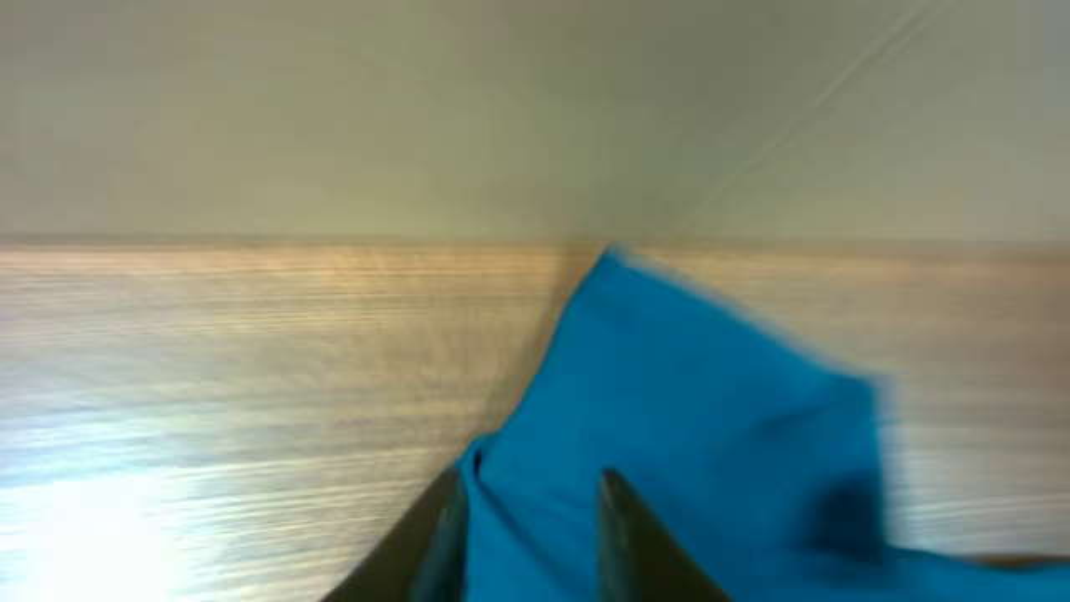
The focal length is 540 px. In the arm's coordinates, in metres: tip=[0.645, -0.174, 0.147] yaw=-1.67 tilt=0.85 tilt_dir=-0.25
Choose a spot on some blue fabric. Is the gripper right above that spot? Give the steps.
Blue fabric: pixel (671, 398)
Spot straight below the gripper: (471, 508)
Gap right in the image ≈ 0.091 m
Gap up in the image ≈ 0.051 m
Image right, in the arm's axes = (cos(yaw), sin(yaw)) = (cos(-1.67), sin(-1.67)) = (-0.099, -0.995)
Image up, in the arm's axes = (-sin(yaw), cos(yaw)) = (0.995, -0.099)
Move = gap right · image right + gap up · image up = 0.091 · (-0.099, -0.995) + 0.051 · (0.995, -0.099) = (0.042, -0.096) m
Target = tip + move = (0.645, -0.174) + (0.042, -0.096) = (0.687, -0.270) m
Distance to move = √(0.042² + (-0.096)²) = 0.105 m
Lined up (within 0.02 m)? 0.105 ≥ 0.02, so no
